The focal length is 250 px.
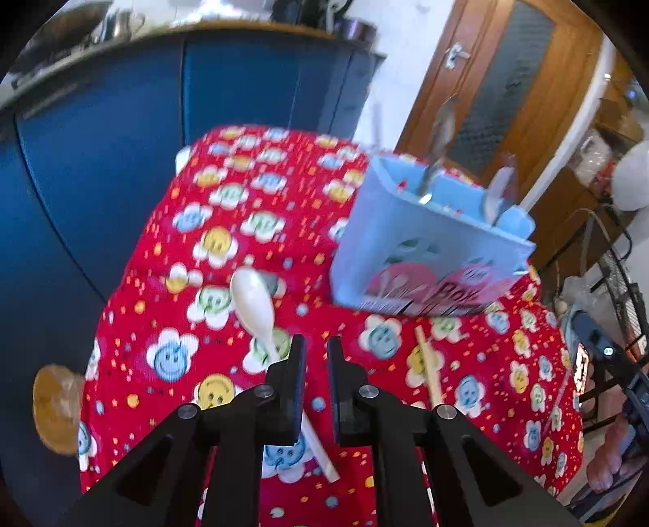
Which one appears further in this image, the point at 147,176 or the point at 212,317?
the point at 147,176

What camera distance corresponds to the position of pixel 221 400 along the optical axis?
0.141 m

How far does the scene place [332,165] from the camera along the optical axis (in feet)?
1.102

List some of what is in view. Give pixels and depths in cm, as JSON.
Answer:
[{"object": "light white spoon", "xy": [254, 302], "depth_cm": 18.2}]

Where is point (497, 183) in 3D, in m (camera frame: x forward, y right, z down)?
(0.165, 0.155, -0.082)

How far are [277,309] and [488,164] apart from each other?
1.572m

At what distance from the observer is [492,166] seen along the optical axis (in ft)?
3.683

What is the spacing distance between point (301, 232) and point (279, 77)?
709mm

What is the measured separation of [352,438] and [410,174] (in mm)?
179

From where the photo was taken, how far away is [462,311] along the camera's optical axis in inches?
8.95

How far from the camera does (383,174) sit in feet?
0.461

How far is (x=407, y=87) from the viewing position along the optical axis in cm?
107.7

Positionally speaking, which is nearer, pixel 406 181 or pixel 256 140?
pixel 406 181

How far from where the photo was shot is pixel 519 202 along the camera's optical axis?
44.60 inches

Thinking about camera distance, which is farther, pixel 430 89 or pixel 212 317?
pixel 430 89

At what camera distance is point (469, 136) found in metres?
1.083

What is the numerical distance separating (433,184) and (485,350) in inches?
6.64

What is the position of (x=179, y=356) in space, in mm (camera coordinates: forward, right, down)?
(151, -98, 55)
